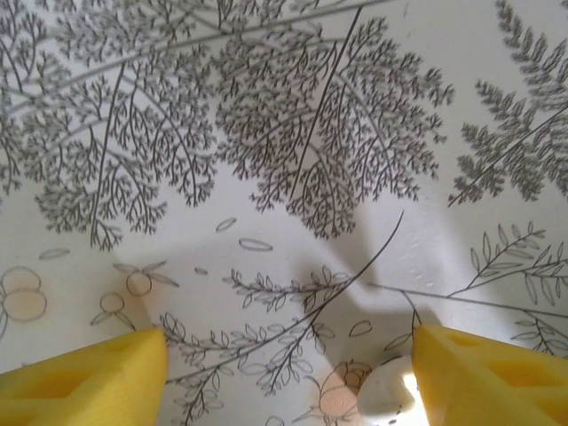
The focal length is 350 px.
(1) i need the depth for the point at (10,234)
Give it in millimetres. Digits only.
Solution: 89
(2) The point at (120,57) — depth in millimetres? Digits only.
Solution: 86
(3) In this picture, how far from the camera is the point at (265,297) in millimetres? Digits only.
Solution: 96
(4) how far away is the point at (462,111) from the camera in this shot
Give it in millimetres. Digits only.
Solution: 94
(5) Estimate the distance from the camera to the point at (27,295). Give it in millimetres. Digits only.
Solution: 92
